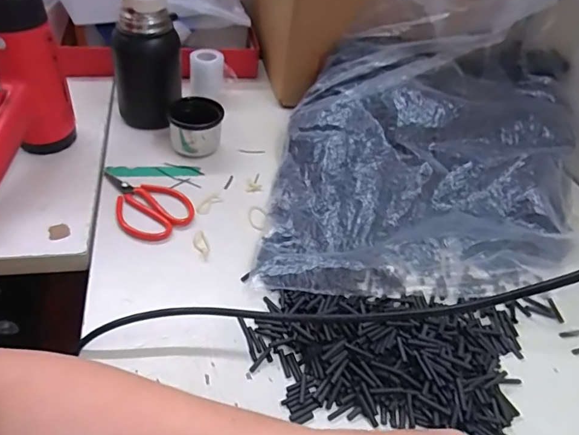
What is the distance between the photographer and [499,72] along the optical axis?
1.999ft

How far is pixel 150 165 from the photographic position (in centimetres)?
54.5

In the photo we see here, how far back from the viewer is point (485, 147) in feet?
1.78

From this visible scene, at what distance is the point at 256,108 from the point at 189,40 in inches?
7.02

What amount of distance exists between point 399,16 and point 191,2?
11.68 inches

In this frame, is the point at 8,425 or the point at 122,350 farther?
the point at 122,350

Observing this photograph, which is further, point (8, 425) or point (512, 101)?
point (512, 101)

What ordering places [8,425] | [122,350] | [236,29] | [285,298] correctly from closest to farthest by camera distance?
[8,425]
[122,350]
[285,298]
[236,29]

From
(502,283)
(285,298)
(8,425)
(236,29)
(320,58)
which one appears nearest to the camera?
(8,425)

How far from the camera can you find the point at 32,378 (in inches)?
10.52

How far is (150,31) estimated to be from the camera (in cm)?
52.1

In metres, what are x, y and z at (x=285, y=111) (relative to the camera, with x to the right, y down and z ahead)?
(-0.010, -0.153, 0.663)

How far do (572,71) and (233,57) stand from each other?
45.2 centimetres

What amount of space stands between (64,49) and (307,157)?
1.323 ft

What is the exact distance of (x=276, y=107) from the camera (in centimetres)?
67.1

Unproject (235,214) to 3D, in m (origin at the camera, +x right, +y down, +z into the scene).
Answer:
(-0.063, -0.004, 0.503)

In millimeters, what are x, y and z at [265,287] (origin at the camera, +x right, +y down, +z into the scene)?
(-25, 66, 424)

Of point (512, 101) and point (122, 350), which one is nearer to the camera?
point (122, 350)

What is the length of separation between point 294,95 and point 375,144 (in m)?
0.19

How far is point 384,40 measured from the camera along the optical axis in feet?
1.87

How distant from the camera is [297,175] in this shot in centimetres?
52.6

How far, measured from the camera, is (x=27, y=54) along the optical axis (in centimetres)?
44.1

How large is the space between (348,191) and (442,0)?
26.1 centimetres
